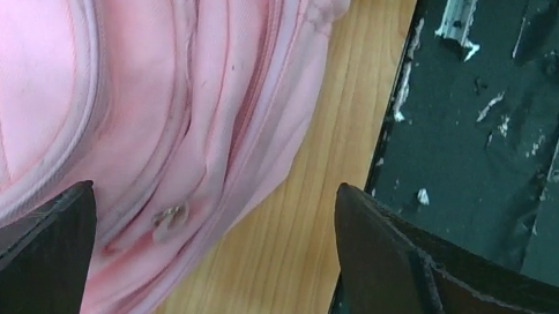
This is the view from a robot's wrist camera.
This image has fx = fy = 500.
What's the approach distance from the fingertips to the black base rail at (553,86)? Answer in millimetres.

56

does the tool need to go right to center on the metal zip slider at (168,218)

nope

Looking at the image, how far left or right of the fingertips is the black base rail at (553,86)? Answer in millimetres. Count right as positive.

131

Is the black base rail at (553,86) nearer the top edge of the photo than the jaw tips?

yep

